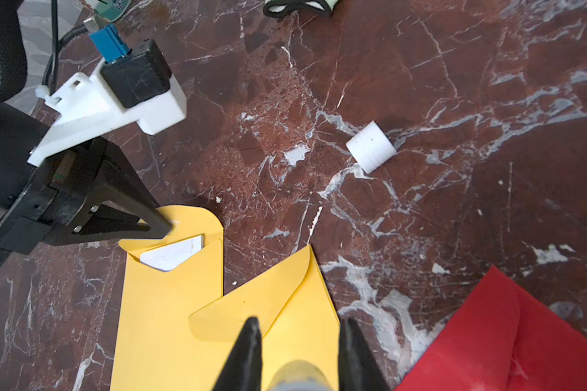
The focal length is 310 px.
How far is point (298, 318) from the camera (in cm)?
19.6
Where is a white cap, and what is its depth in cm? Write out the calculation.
Pixel: (370, 146)
Edge pixels: (358, 132), (382, 163)
Size in pixels = √((382 - 358)² + (163 - 132)²) = 39 px
Physical size ≈ 2.3 cm
Depth = focal length × physical size / size in pixels = 310 × 2.3 / 39 = 18.3 cm
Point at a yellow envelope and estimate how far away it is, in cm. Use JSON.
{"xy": [166, 364], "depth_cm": 23.4}
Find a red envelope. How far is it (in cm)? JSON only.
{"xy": [508, 368], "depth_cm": 13.9}
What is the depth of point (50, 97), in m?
0.20
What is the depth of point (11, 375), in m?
0.32
